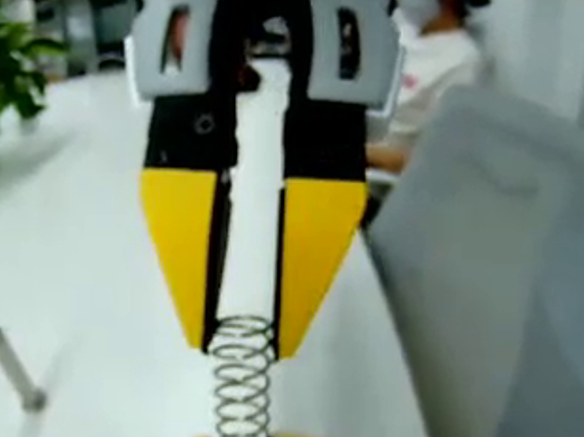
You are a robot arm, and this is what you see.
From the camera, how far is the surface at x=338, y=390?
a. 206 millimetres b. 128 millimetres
a
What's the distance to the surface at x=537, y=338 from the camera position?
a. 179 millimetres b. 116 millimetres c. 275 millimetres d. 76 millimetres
a
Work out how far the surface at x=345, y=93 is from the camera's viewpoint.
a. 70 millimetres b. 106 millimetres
b
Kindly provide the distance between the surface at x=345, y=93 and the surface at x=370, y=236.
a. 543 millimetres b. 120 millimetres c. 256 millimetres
c
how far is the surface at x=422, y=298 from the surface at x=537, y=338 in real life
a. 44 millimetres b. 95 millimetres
b
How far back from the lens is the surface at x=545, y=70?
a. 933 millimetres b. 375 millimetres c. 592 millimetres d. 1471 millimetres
d
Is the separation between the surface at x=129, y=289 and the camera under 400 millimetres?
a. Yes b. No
a
